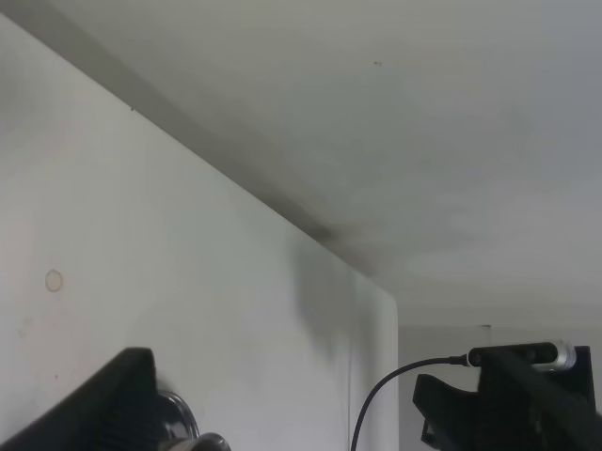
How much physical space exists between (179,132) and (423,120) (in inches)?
7.37

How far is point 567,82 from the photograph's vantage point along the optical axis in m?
0.386

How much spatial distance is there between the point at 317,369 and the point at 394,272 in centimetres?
27.7

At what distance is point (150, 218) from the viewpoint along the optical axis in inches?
12.88

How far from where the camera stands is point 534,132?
1.470ft

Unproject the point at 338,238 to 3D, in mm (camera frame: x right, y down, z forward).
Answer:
(45, 17, 677)

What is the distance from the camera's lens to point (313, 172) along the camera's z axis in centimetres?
51.8

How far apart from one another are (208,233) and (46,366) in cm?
16.0

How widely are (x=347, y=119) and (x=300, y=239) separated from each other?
15.3cm

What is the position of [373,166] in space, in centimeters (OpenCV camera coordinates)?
(6.5, -5.1, 50.8)

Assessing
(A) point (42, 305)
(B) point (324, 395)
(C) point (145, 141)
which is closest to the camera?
(A) point (42, 305)

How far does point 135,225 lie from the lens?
31.5cm

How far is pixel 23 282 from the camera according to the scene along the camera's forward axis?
0.783ft

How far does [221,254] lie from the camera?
39.9 cm

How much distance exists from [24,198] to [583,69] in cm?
33.6

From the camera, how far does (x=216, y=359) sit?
0.377 meters

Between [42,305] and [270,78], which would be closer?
[42,305]

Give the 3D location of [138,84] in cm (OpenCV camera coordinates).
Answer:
(-10.7, -9.3, 38.1)

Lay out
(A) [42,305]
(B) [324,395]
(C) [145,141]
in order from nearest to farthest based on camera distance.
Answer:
(A) [42,305]
(C) [145,141]
(B) [324,395]

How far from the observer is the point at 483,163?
0.497 meters

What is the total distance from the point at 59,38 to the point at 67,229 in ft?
0.450

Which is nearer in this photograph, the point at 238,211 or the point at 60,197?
the point at 60,197
